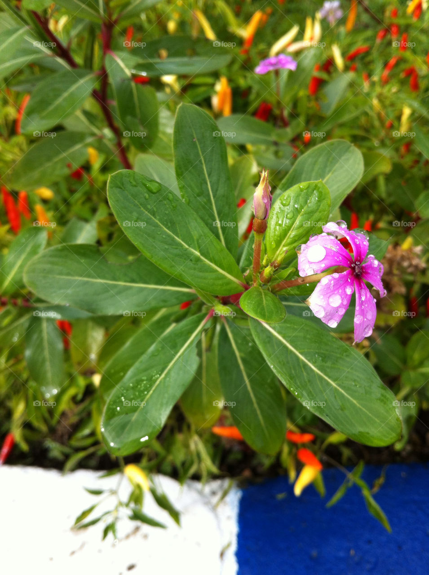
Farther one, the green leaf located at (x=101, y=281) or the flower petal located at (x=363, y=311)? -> The green leaf
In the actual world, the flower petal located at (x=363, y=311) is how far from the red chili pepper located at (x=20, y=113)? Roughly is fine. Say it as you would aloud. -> Twenty-five centimetres
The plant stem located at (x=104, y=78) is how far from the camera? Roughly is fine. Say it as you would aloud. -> Twenty-three centimetres
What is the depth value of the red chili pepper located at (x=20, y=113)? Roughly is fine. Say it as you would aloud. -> Twenty-nine centimetres
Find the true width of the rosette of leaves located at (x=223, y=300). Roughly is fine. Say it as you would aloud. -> Twelve centimetres
